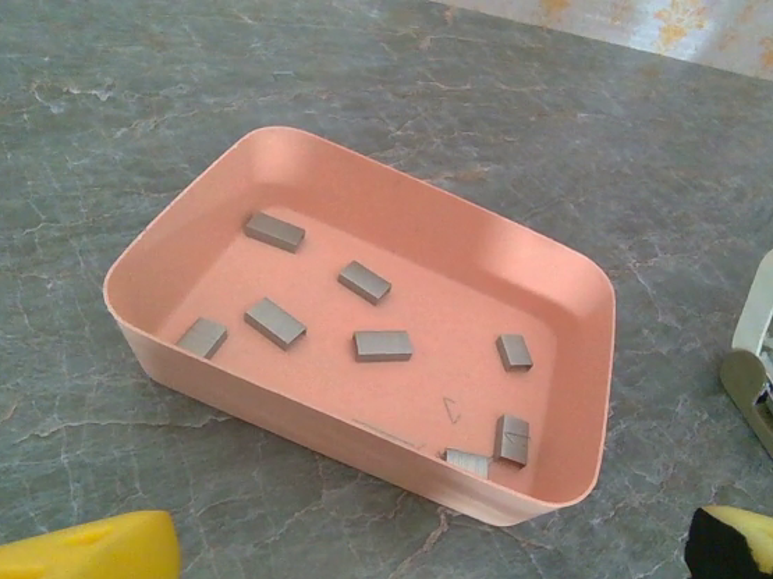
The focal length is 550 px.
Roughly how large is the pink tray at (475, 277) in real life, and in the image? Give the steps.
Physical span ≈ 18.2 cm
Edge pixels: (151, 223), (605, 417)
Span in the image = √((605 - 151)² + (417 - 223)²) = 494 px
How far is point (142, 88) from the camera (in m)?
0.308
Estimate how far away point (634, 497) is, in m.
0.240
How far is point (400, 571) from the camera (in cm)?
19.4
